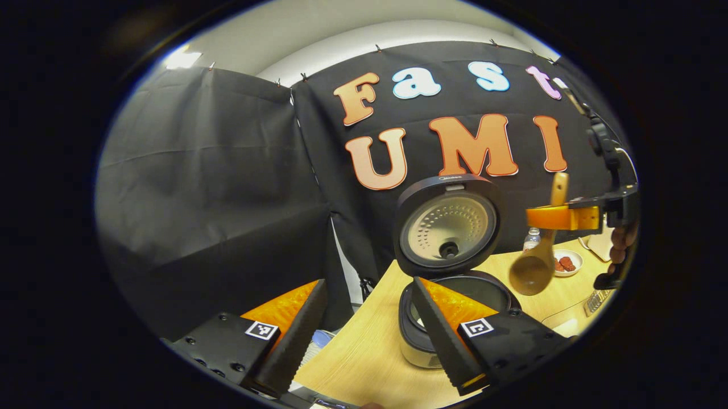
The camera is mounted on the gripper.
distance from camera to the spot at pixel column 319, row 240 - 96.1 cm
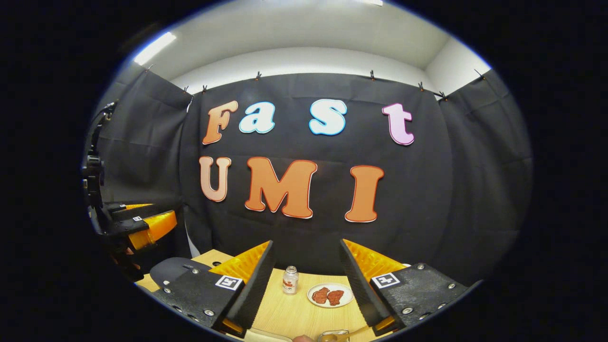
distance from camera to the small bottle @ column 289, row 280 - 43.1 cm
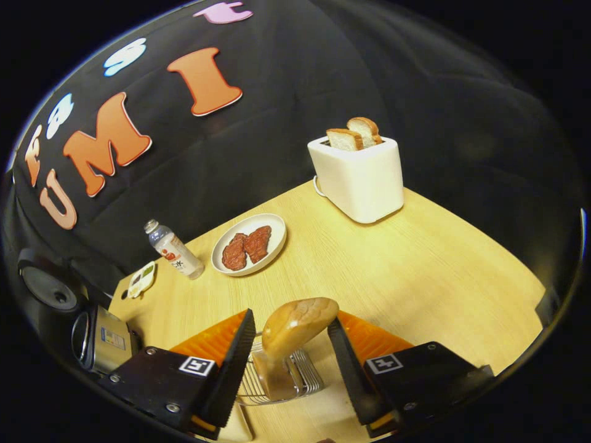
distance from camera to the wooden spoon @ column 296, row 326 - 10.0 cm
